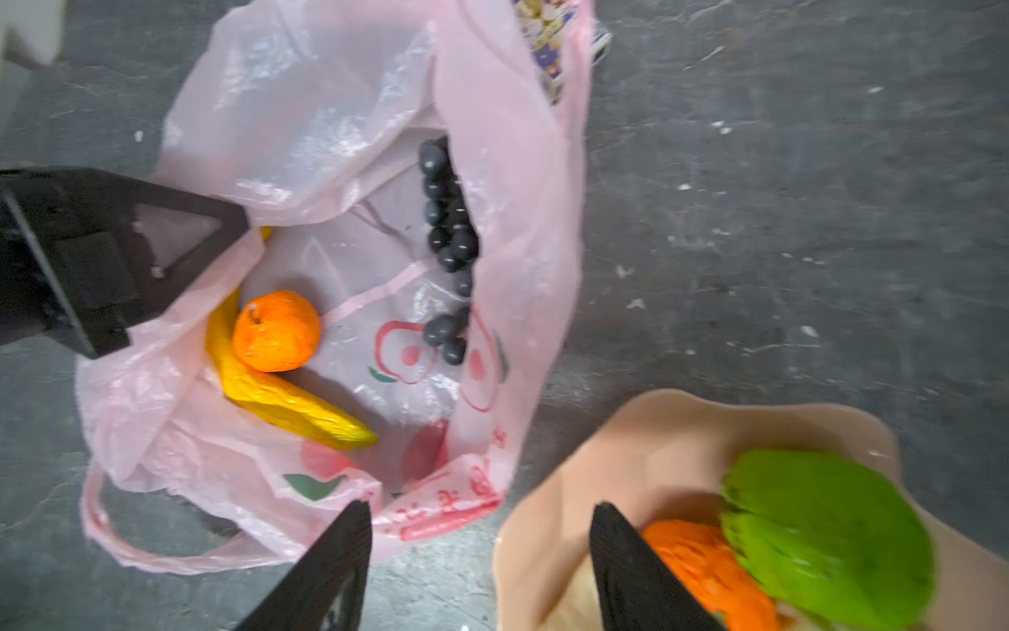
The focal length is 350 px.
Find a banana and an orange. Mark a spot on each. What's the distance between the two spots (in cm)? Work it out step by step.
Banana: pixel (284, 404), depth ≈ 23.0 cm
Orange: pixel (276, 330), depth ≈ 23.8 cm
Offset in the image plane ≈ 4.6 cm
Depth offset = 23.8 - 23.0 = 0.8 cm
Distance = sqrt(offset in the image plane^2 + depth offset^2) = sqrt(4.6^2 + 0.8^2) = 4.7 cm
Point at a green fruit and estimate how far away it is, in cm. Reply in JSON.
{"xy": [824, 535], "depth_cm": 14.4}
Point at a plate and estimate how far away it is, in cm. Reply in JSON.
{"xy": [655, 437], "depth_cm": 19.9}
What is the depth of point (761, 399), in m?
0.234
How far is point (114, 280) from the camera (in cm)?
14.8
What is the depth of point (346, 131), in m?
0.206
